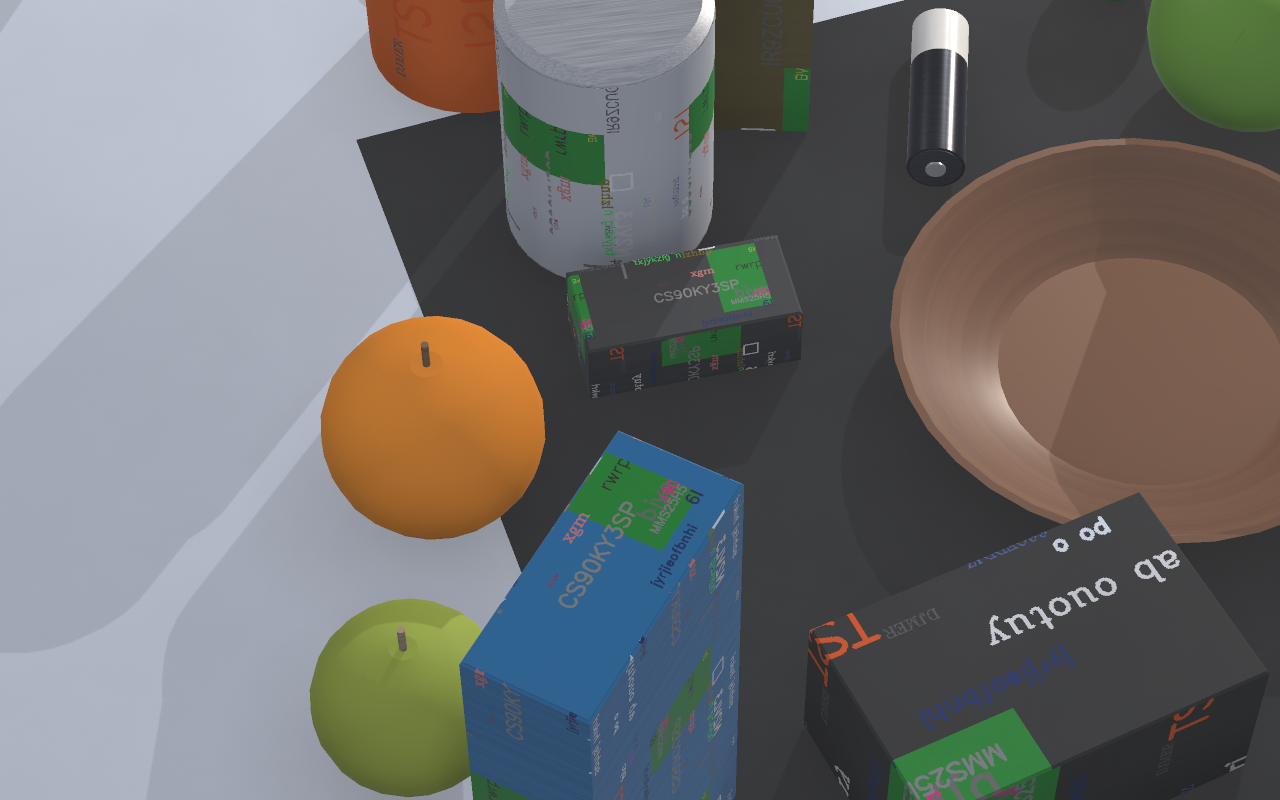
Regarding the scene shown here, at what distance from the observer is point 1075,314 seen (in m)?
1.095

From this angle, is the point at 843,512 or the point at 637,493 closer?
the point at 637,493

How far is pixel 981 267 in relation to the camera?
43.20 inches

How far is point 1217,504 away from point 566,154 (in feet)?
0.805

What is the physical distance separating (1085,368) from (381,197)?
0.261 meters

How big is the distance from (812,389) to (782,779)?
0.509ft

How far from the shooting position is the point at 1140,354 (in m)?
1.084

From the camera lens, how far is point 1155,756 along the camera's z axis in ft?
3.122

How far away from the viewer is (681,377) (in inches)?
42.55

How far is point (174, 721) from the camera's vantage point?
3.291ft

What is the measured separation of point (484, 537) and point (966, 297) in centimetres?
18.9

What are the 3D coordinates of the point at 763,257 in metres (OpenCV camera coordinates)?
(0.043, -0.049, 1.082)

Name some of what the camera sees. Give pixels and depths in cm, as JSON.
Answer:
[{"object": "battery", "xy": [938, 98], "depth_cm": 113.4}, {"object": "can", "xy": [606, 127], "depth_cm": 104.0}]

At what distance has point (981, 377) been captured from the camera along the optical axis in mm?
1074

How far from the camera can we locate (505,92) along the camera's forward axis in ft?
3.470

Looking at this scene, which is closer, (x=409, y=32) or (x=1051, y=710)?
(x=1051, y=710)

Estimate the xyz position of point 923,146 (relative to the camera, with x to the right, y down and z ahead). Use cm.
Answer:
(10.1, -9.1, 112.2)
